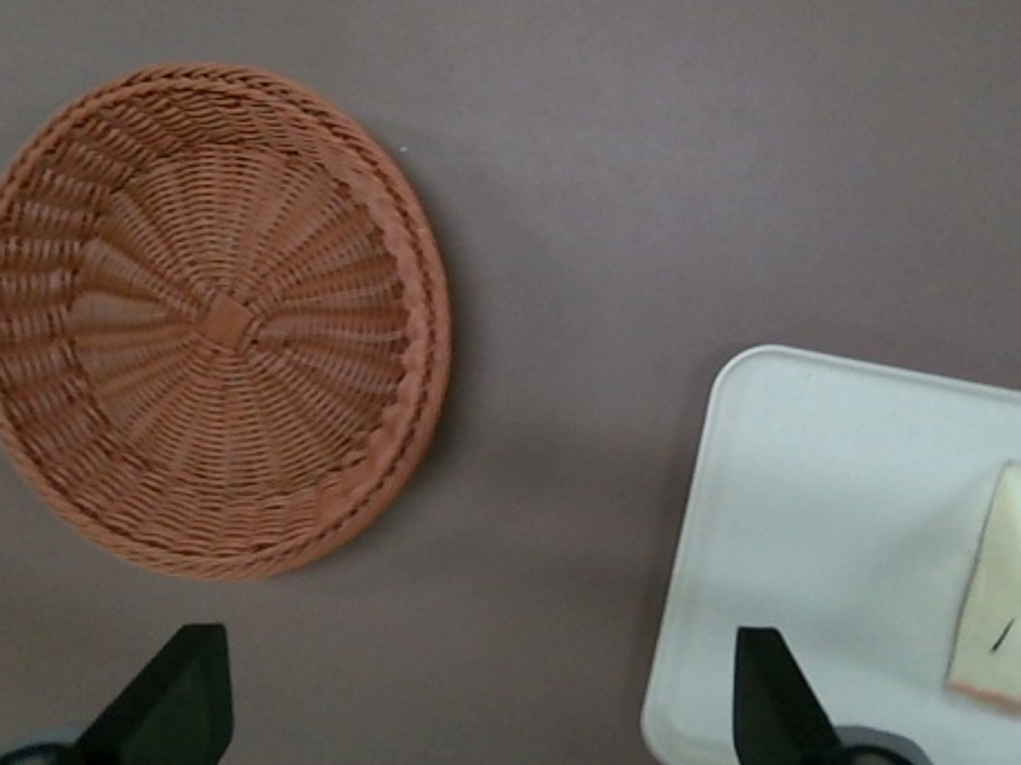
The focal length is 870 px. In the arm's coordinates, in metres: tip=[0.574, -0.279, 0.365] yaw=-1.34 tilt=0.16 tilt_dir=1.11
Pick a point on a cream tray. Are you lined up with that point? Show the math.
Cream tray: pixel (837, 485)
Where the gripper would land: (602, 407)
Error right in the picture: about 0.138 m
Error up in the picture: about -0.045 m
Picture right, in the arm's axes = (cos(yaw), sin(yaw)) = (cos(-1.34), sin(-1.34)) = (0.229, -0.973)
Picture up, in the arm's axes = (-sin(yaw), cos(yaw)) = (0.973, 0.229)
Move = error right * picture right + error up * picture up = 0.138 * (0.229, -0.973) + (-0.045) * (0.973, 0.229) = (-0.012, -0.145) m
Goal = tip + move = (0.574, -0.279) + (-0.012, -0.145) = (0.562, -0.424) m
Length of the move = sqrt((-0.012)^2 + (-0.145)^2) = 0.145 m
Lined up (within 0.02 m)? 0.145 >= 0.02, so no
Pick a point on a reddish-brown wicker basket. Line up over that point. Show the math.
Reddish-brown wicker basket: pixel (201, 316)
Where the gripper would land: (602, 407)
Error right in the picture: about -0.245 m
Error up in the picture: about 0.056 m
Picture right, in the arm's axes = (cos(yaw), sin(yaw)) = (cos(-1.34), sin(-1.34)) = (0.229, -0.973)
Picture up, in the arm's axes = (-sin(yaw), cos(yaw)) = (0.973, 0.229)
Move = error right * picture right + error up * picture up = -0.245 * (0.229, -0.973) + 0.056 * (0.973, 0.229) = (-0.002, 0.251) m
Goal = tip + move = (0.574, -0.279) + (-0.002, 0.251) = (0.572, -0.028) m
Length of the move = sqrt((-0.002)^2 + 0.251^2) = 0.251 m
Lined up to begin with (within 0.02 m)? 0.251 >= 0.02, so no
